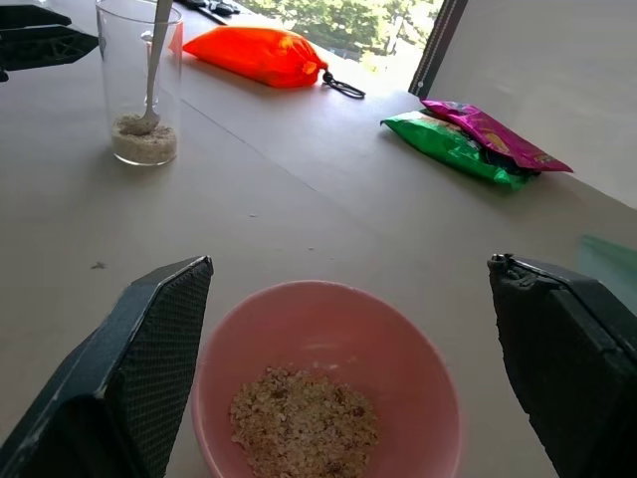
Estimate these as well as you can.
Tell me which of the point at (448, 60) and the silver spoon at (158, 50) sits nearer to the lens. The silver spoon at (158, 50)
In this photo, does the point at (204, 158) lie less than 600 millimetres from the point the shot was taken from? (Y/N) Y
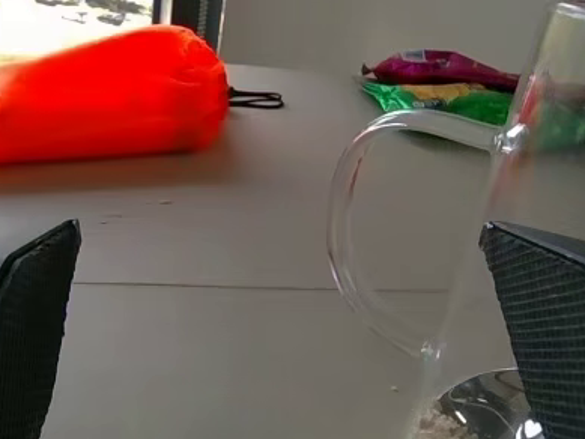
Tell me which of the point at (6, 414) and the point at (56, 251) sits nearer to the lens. The point at (6, 414)
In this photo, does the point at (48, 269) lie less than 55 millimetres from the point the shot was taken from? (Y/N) N
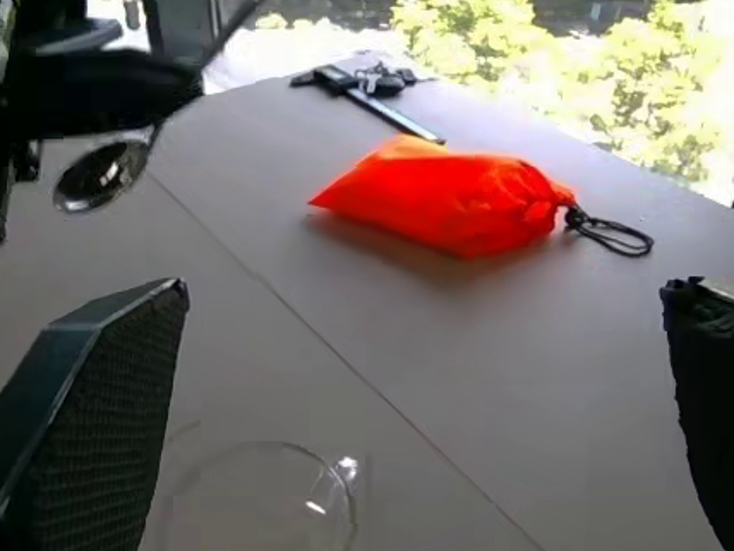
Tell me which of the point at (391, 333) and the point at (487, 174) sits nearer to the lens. The point at (391, 333)
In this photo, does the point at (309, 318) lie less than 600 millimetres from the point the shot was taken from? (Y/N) Y
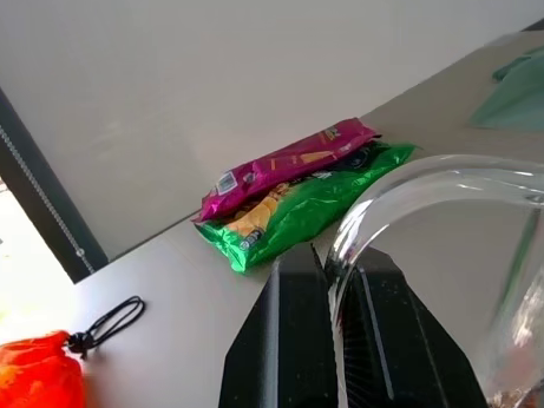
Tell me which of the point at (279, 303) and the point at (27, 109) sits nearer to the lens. The point at (279, 303)
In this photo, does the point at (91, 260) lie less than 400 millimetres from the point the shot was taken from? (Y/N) N
